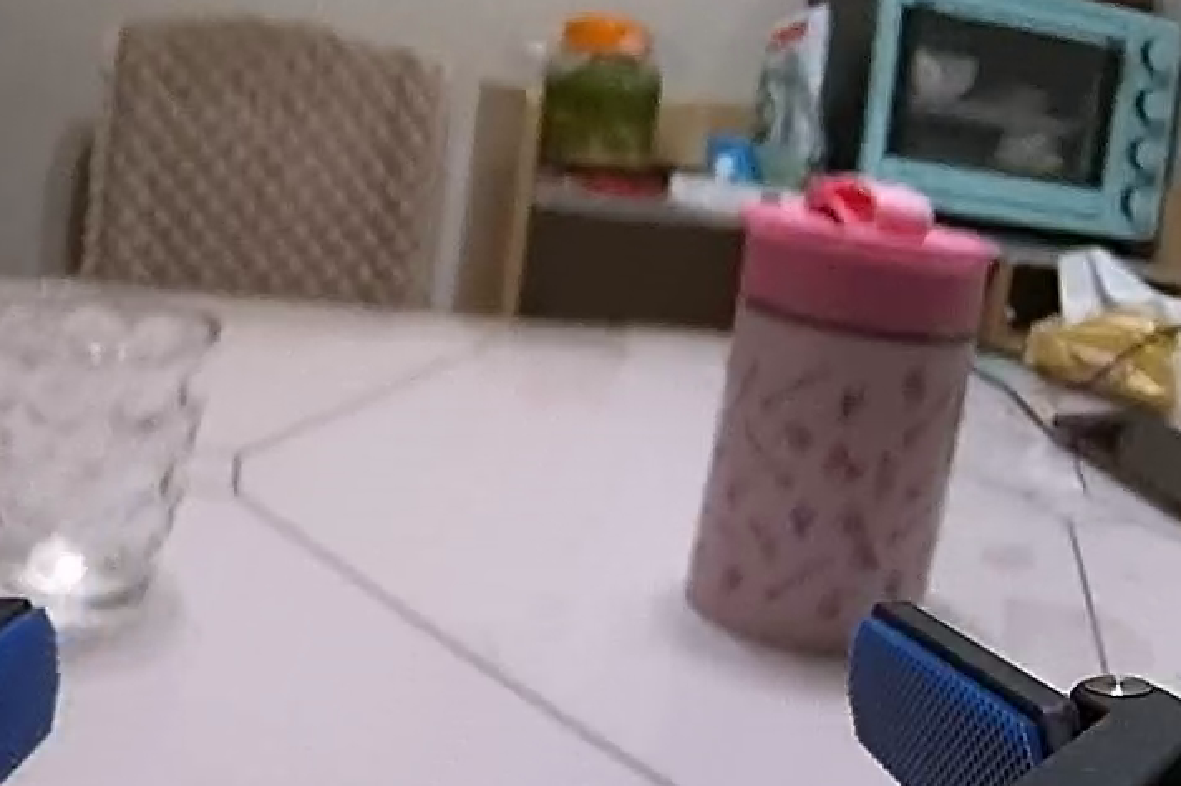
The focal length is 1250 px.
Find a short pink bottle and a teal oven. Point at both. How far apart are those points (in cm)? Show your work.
Short pink bottle: at (846, 377), depth ≈ 37.2 cm
Teal oven: at (1030, 108), depth ≈ 139.7 cm
Difference across the image ≈ 64.2 cm
Depth difference = 139.7 − 37.2 = 102.5 cm
Distance = √(difference across the image² + depth difference²) = √(64.2² + 102.5²) = 120.9 cm
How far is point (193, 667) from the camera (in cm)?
34.2
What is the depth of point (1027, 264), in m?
1.333
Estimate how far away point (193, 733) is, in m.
0.308
